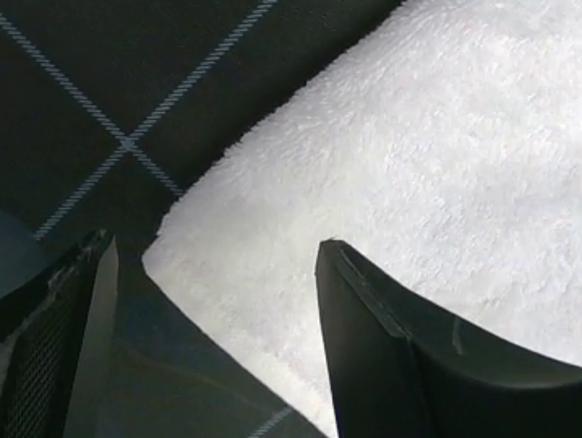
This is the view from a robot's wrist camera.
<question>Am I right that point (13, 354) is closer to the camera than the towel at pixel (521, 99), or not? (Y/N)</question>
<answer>Y</answer>
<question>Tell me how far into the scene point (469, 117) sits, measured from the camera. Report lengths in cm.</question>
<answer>19.5 centimetres, roughly.</answer>
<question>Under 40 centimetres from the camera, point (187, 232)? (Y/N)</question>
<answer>Y</answer>
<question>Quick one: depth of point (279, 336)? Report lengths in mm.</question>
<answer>211 millimetres from the camera.</answer>
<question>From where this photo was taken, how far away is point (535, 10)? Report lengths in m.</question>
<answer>That's 0.184 metres.</answer>
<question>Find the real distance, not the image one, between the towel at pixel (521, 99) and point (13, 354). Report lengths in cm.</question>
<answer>Estimated: 16.4 centimetres.</answer>
